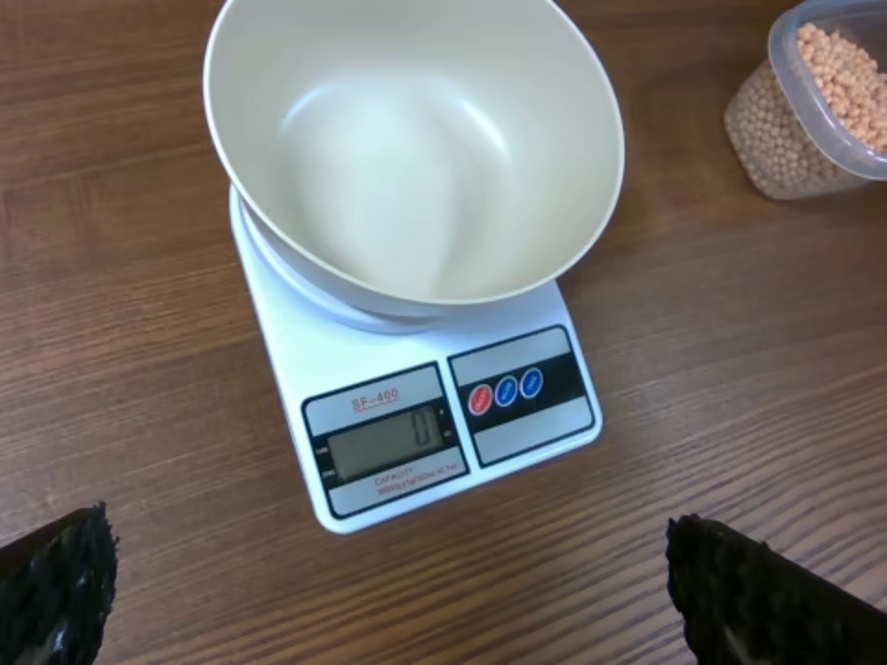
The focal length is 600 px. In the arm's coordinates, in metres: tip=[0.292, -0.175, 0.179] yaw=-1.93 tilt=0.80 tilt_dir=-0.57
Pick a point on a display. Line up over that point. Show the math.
Display: pixel (390, 442)
Where the gripper would land: (315, 537)
Offset right in the picture ≈ 0.030 m
Offset up in the picture ≈ 0.041 m
Picture right, in the arm's axes = (cos(yaw), sin(yaw)) = (cos(-1.93), sin(-1.93)) = (-0.352, -0.936)
Picture up, in the arm's axes = (-sin(yaw), cos(yaw)) = (0.936, -0.352)
Move = offset right × picture right + offset up × picture up = 0.030 × (-0.352, -0.936) + 0.041 × (0.936, -0.352) = (0.028, -0.043) m
Target = tip + move = (0.292, -0.175) + (0.028, -0.043) = (0.320, -0.218) m
Length of the move = √(0.028² + (-0.043)²) = 0.051 m
Already lined up (within 0.02 m)? 0.051 ≥ 0.02, so no
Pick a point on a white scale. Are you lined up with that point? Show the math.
White scale: pixel (431, 409)
Where the gripper would land: (315, 537)
Offset right in the picture ≈ 0.050 m
Offset up in the picture ≈ 0.057 m
Picture right, in the arm's axes = (cos(yaw), sin(yaw)) = (cos(-1.93), sin(-1.93)) = (-0.352, -0.936)
Picture up, in the arm's axes = (-sin(yaw), cos(yaw)) = (0.936, -0.352)
Move = offset right × picture right + offset up × picture up = 0.050 × (-0.352, -0.936) + 0.057 × (0.936, -0.352) = (0.036, -0.067) m
Target = tip + move = (0.292, -0.175) + (0.036, -0.067) = (0.328, -0.242) m
Length of the move = √(0.036² + (-0.067)²) = 0.076 m
Lined up (within 0.02 m)? 0.076 ≥ 0.02, so no
